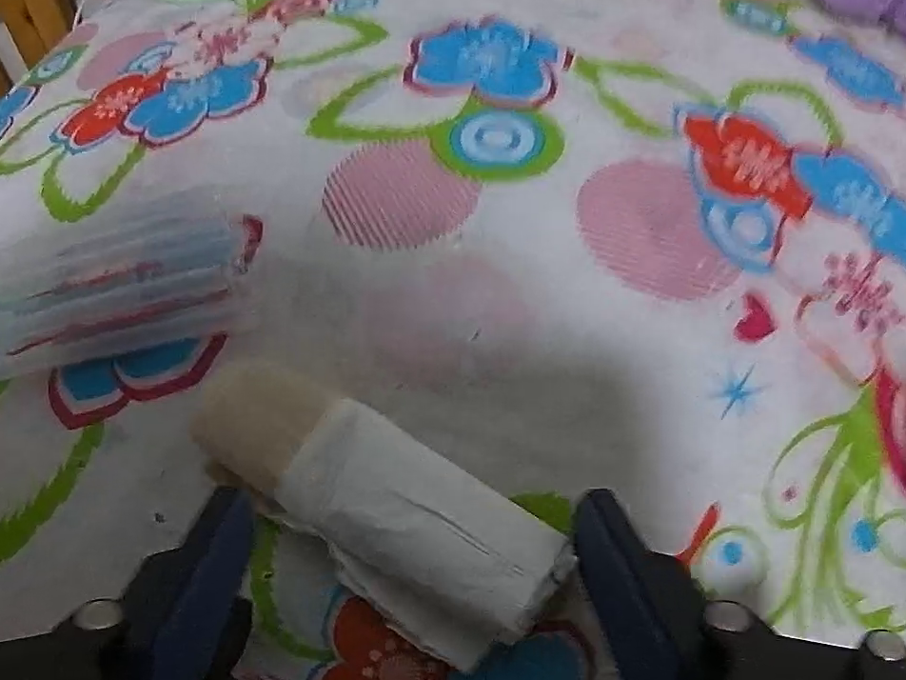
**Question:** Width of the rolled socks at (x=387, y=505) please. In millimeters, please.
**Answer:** Something like 31 mm.

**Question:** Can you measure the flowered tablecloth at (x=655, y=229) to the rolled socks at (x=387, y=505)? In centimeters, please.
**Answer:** It's about 12.3 cm.

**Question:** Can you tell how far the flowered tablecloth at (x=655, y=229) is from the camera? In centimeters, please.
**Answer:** Roughly 17.4 cm.

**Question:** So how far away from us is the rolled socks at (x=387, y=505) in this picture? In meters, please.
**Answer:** 0.116 m or so.

